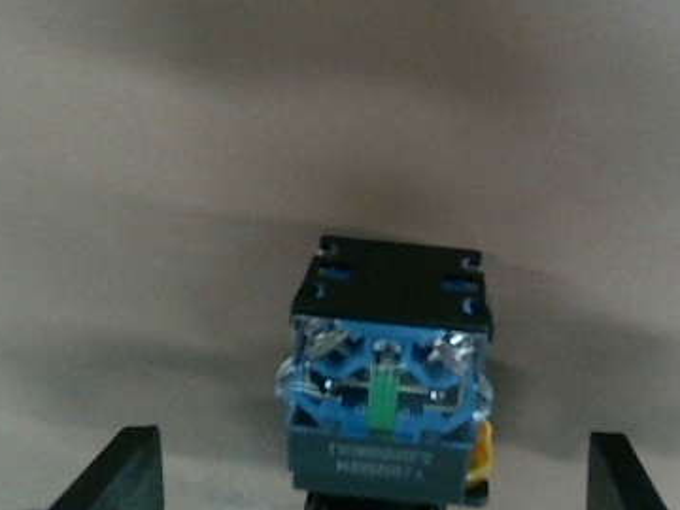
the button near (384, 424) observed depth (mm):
131
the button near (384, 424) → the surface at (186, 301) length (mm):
51
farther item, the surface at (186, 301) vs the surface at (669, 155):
surface at (186, 301)
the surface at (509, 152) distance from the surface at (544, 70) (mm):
16
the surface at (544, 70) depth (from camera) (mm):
123
